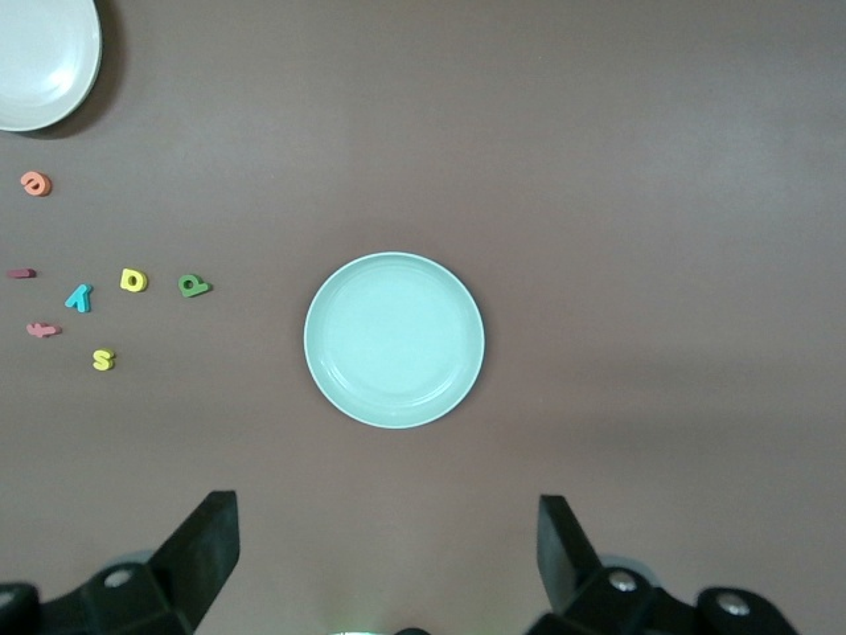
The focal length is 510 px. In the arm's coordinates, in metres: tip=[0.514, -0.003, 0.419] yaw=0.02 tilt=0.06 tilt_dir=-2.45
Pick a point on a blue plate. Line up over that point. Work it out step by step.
Blue plate: at (394, 334)
Going straight down, the gripper lands at: (431, 315)
Error right in the image ≈ -0.041 m
Error up in the image ≈ -0.022 m
Image right, in the arm's axes = (cos(yaw), sin(yaw)) = (cos(0.02), sin(0.02)) = (1.000, 0.020)
Image up, in the arm's axes = (-sin(yaw), cos(yaw)) = (-0.020, 1.000)
Move = error right × image right + error up × image up = -0.041 × (1.000, 0.020) + (-0.022) × (-0.020, 1.000) = (-0.041, -0.023) m
Goal = tip + move = (0.514, -0.003) + (-0.041, -0.023) = (0.473, -0.026) m
Distance to move = √((-0.041)² + (-0.023)²) = 0.047 m
Lined up before moving (within 0.02 m)? 0.047 ≥ 0.02, so no
